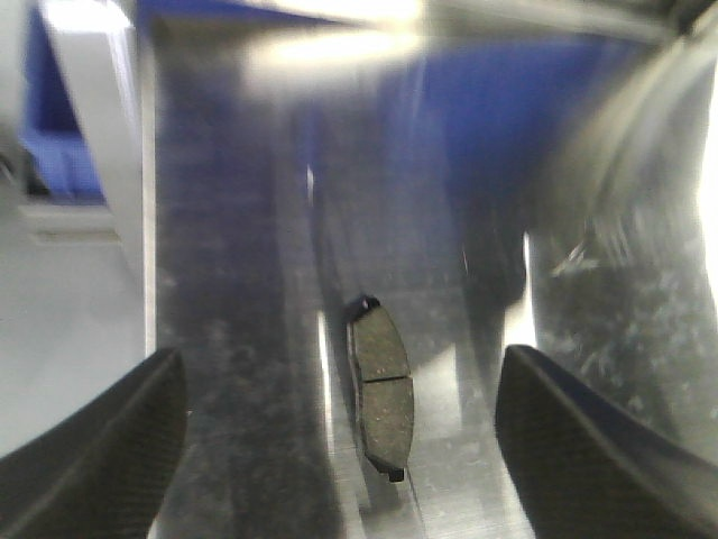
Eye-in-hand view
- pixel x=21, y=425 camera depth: 98.8 cm.
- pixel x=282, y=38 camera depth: 46.2 cm.
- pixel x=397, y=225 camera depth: 41.3 cm.
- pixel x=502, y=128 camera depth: 47.8 cm.
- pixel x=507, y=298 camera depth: 40.9 cm.
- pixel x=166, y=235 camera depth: 37.0 cm.
